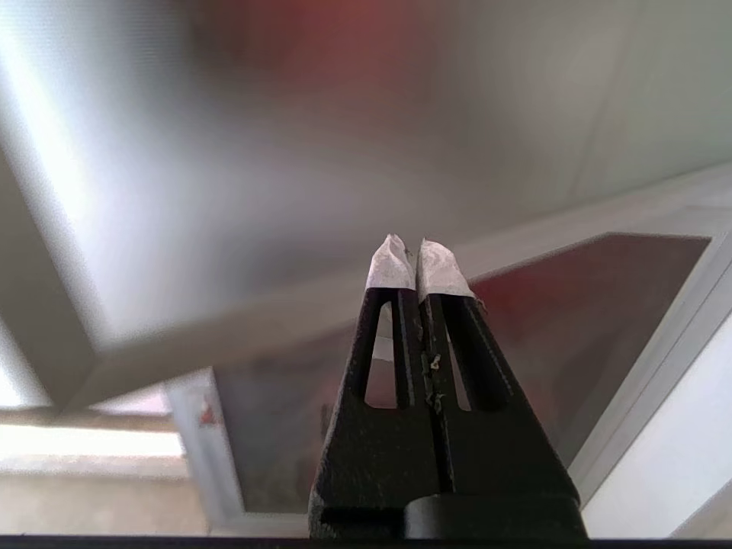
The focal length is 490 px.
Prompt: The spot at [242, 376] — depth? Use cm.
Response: 64 cm

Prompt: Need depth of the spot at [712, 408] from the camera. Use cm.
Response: 57 cm

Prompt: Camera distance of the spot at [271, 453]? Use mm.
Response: 753 mm

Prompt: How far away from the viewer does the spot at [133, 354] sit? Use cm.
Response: 22 cm

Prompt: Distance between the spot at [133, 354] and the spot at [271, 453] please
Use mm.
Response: 584 mm

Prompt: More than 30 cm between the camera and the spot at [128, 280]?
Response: no

